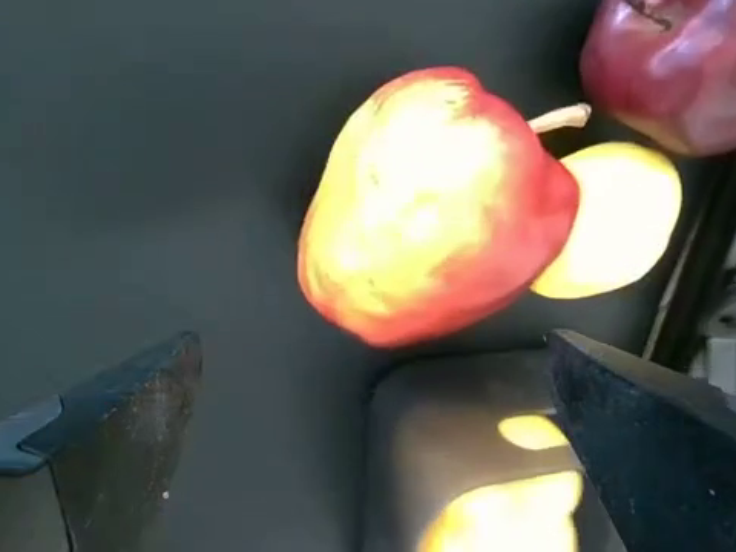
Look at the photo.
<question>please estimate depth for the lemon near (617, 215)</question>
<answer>0.193 m</answer>
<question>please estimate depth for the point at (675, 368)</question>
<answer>0.283 m</answer>
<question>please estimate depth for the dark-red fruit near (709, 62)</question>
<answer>0.174 m</answer>
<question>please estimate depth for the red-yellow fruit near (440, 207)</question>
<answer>0.140 m</answer>
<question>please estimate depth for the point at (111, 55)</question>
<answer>0.162 m</answer>
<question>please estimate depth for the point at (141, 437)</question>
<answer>0.078 m</answer>
